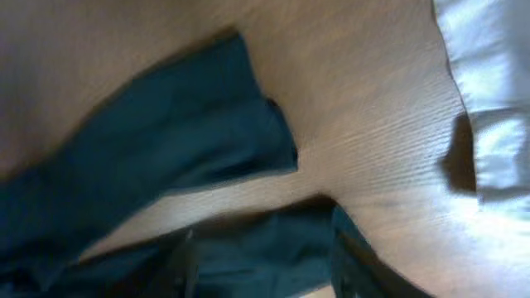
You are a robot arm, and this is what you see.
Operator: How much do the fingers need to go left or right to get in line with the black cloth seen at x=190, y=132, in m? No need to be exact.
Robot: 0.06 m to the left
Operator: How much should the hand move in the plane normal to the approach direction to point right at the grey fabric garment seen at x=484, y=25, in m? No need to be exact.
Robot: 0.12 m to the right; 0.07 m up
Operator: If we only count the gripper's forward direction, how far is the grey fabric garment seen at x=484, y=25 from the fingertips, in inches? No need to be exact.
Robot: approximately 4 in
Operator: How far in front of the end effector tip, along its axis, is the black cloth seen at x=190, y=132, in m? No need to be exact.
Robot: approximately 0.14 m
